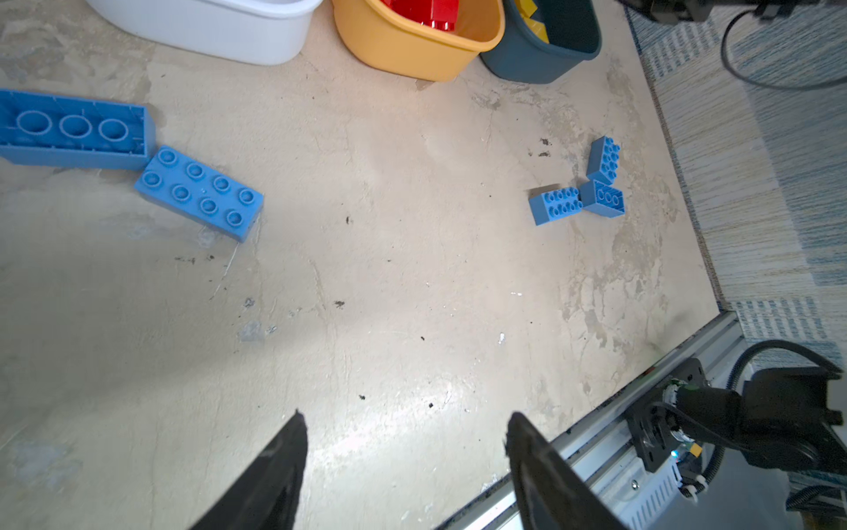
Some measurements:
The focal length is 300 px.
[request] how to center the jaws on the white tub at pixel [254, 32]? left or right, up or down, how much
In inches, please.
[reply] left by 3.9 / up by 4.9
[request] Is 20 in more than the distance from the fingertips to the orange tub at pixel [401, 47]? (yes/no)
[reply] yes
[request] Question for the scene: gripper goes 7.8 in ahead in its facing direction — is the blue brick at pixel [57, 131] still beyond it? (yes/no)
[reply] no
[request] To aim straight at the blue brick at pixel [57, 131], how far up or down in the end effector's frame should the gripper travel in inches?
[reply] up by 2.8
[request] how far forward along the gripper's axis is the white tub at pixel [254, 32] relative to the finger tips
In inches, please.
[reply] 7.1
[request] How far must the arm move sideways so the gripper is aligned with the blue brick at pixel [57, 131] in inches?
[reply] left by 7.7
